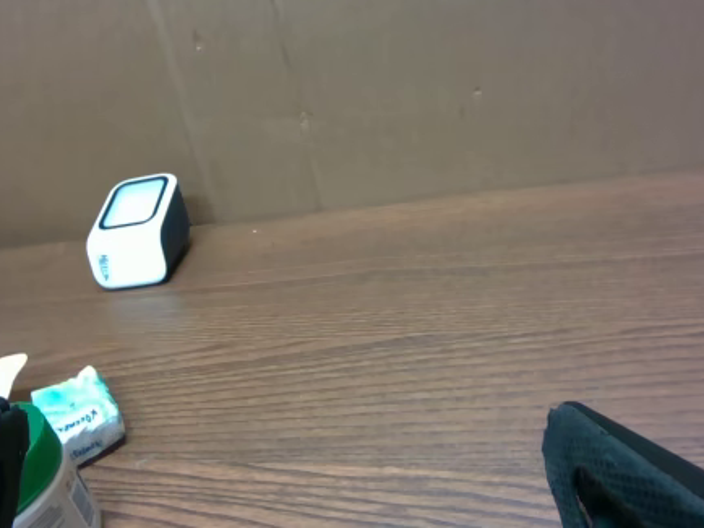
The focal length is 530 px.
[request] For someone behind the camera facing the same way, is the barcode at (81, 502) on their left-hand side?
[reply] yes
[request] If a gradient fades the image to black at its bottom edge, which of the Kleenex pack or the barcode would be dimmed more?
[reply] the barcode
[request] Would a gripper nudging the green lid straight to the image's closest side edge push it right or left?
[reply] left
